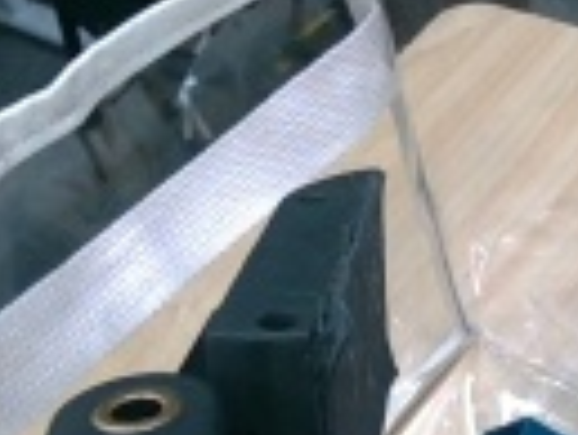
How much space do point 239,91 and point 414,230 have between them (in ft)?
0.388

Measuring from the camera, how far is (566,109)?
0.490 m

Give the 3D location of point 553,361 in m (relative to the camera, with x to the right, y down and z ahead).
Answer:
(0.108, 0.058, 0.385)

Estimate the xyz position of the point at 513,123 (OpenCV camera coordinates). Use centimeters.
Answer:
(11.5, -4.9, 49.5)

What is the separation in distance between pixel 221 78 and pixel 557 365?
0.196 m

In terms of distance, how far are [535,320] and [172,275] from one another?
0.186 metres

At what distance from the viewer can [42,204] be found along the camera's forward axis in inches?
9.64

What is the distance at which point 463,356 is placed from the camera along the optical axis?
0.402 metres

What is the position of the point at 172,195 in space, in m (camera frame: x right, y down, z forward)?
(-0.029, -0.006, 0.273)

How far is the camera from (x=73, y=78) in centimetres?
24.0

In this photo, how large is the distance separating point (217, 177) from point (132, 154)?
27 mm

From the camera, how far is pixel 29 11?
6.933 ft

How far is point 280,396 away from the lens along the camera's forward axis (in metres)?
0.080

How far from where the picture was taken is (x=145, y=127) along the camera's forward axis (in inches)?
10.14

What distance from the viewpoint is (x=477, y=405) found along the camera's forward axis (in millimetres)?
382

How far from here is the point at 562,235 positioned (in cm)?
43.1

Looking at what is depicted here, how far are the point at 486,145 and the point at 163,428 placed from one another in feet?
1.417
